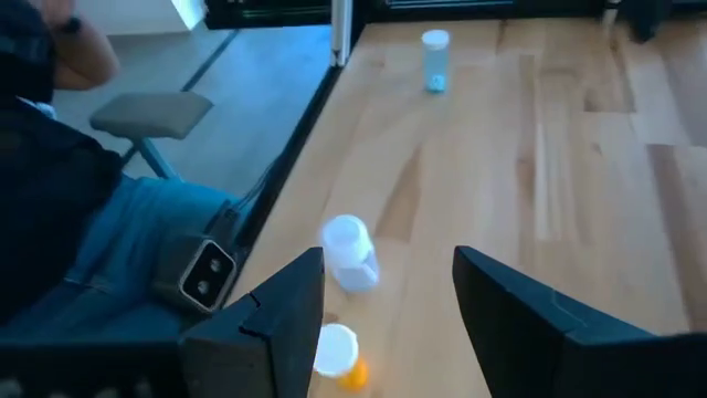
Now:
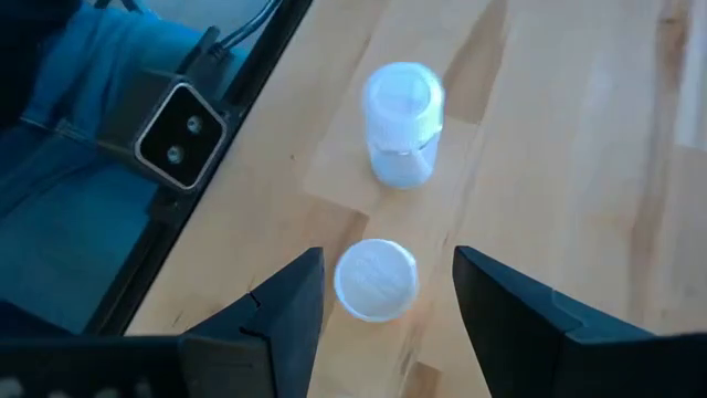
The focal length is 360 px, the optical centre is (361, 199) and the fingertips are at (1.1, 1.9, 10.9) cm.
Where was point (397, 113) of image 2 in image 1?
[342, 245]
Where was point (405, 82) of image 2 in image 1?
[344, 226]
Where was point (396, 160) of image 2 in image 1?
[349, 274]
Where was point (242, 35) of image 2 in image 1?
[246, 201]
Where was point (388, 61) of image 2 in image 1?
[338, 212]
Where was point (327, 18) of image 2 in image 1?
[302, 185]
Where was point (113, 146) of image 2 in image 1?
[164, 285]
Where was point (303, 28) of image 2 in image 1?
[284, 191]
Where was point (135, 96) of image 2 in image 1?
[179, 252]
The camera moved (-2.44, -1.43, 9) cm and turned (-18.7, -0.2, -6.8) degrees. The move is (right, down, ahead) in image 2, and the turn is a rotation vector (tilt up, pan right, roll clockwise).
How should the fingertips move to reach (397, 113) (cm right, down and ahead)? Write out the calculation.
Match in image 1: (342, 245)
Lens distortion: small
Without the rotation = (342, 245) rotated by (18.7, 0.2, 6.8) degrees = (345, 124)
Disparity in x = 345 - 397 = -52 px
Pixels from centre = 345 - 361 = -16 px
Depth = (focal length * move right - pixels from centre * move ahead) / disparity = (360 * (-2.44) - (-16) * 9) / (-52) = (-878.4 - (-144)) / (-52) = -734.4 / (-52) = 14.1 cm
Right of the camera = (x - centre x) * depth / focal length = (397 - 361) * 14.1 / 360 = 1.4 cm
Down from the camera = (y - centre y) * depth / focal length = (113 - 199) * 14.1 / 360 = -3.4 cm
From the fingertips = (right, down, depth) - fingertips = (1.4, -3.4, 14.1) - (1.1, 1.9, 10.9) = (0.3, -5.3, 3.2) cm
Would closing now pinch that exact spot? no
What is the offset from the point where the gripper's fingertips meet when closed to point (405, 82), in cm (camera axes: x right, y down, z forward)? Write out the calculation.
Match in image 1: (344, 226)
Lens distortion: small
Without the rotation = (344, 226) rotated by (18.7, 0.2, 6.8) degrees = (349, 105)
Disparity in x = 349 - 405 = -56 px
Pixels from centre = 349 - 361 = -12 px
Depth = (focal length * move right - pixels from centre * move ahead) / disparity = (360 * (-2.44) - (-12) * 9) / (-56) = (-878.4 - (-108)) / (-56) = -770.4 / (-56) = 13.8 cm
Right of the camera = (x - centre x) * depth / focal length = (405 - 361) * 13.8 / 360 = 1.7 cm
Down from the camera = (y - centre y) * depth / focal length = (82 - 199) * 13.8 / 360 = -4.5 cm
From the fingertips = (right, down, depth) - fingertips = (1.7, -4.5, 13.8) - (1.1, 1.9, 10.9) = (0.6, -6.4, 2.9) cm
Would closing now pinch that exact spot? no
